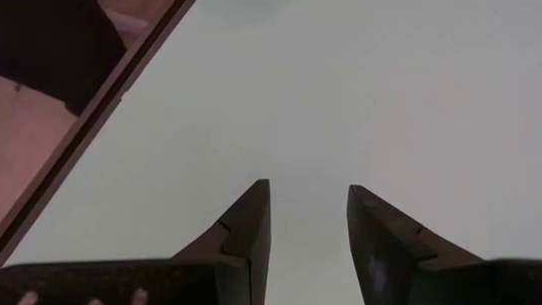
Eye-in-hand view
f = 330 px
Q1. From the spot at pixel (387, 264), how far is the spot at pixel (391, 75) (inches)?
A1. Roughly 6.9 in.

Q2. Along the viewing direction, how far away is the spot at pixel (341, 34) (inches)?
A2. Somewhere near 8.9 in.

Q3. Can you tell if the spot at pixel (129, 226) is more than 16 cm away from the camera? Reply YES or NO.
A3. YES

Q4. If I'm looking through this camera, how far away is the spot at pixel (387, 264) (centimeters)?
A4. About 7.5 cm from the camera.

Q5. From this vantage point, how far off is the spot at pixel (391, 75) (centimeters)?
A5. Approximately 22.2 cm.

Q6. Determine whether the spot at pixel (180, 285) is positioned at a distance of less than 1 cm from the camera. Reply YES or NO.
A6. NO

